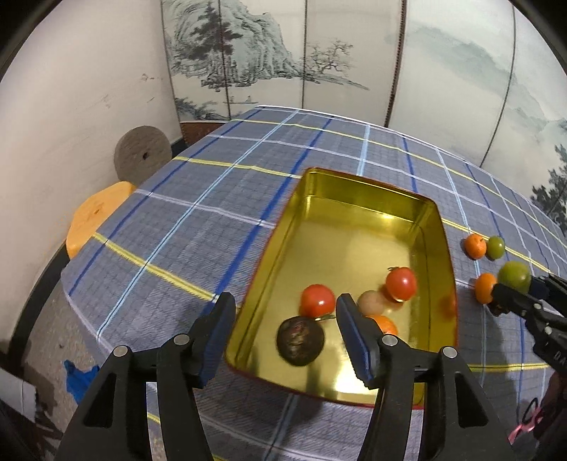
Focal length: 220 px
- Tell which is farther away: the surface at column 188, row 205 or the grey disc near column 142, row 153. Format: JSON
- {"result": "grey disc near column 142, row 153"}
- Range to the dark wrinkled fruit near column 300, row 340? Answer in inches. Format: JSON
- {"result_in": 5.9}
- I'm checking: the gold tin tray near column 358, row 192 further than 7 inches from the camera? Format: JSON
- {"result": true}
